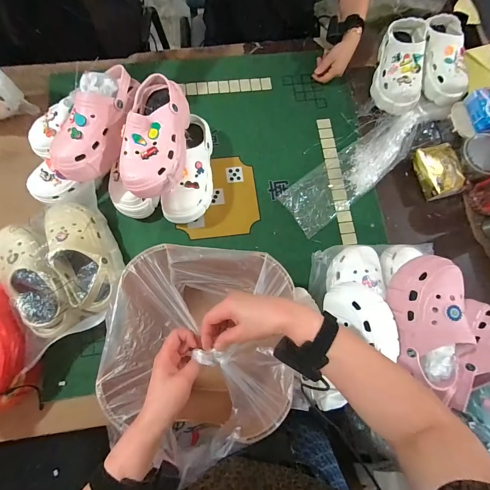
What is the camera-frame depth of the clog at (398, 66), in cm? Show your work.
Edge pixels: (403, 18), (394, 115)
True size across the view ≈ 27.8 cm
Apparent size = sqrt((403 - 394)^2 + (115 - 18)^2) = 97 px
Focal length ≈ 280 px
Depth = focal length * true size / apparent size = 280 * 27.8 / 97 = 80.2 cm
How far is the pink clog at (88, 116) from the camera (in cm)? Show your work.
Edge pixels: (122, 65), (66, 179)
True size across the view ≈ 25.9 cm
Apparent size = sqrt((122 - 66)^2 + (179 - 65)^2) = 127 px
Depth = focal length * true size / apparent size = 280 * 25.9 / 127 = 57.1 cm
